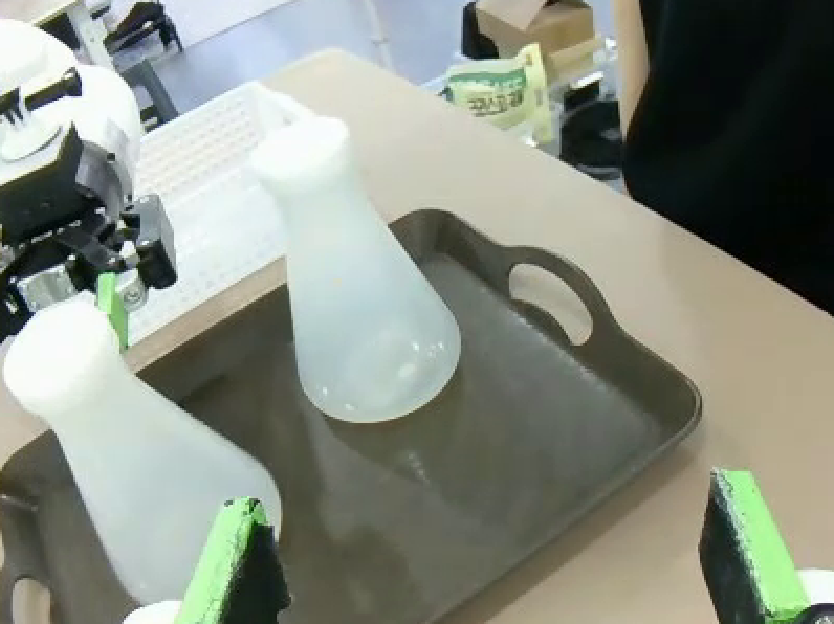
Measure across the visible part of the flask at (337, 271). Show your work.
Physical size ≈ 17.6 cm
Edges: (269, 134), (408, 412)
Apparent size = √((408 − 269)² + (412 − 134)²) = 311 px
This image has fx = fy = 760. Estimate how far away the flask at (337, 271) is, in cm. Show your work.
Distance from the camera = focal length × physical size ÷ apparent size = 760 × 17.6 ÷ 311 = 43.0 cm
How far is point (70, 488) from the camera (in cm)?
46.8
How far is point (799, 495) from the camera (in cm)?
37.2
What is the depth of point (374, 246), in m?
0.401
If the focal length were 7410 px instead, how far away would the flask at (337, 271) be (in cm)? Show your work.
Distance from the camera = focal length × physical size ÷ apparent size = 7410 × 17.6 ÷ 311 = 419.3 cm
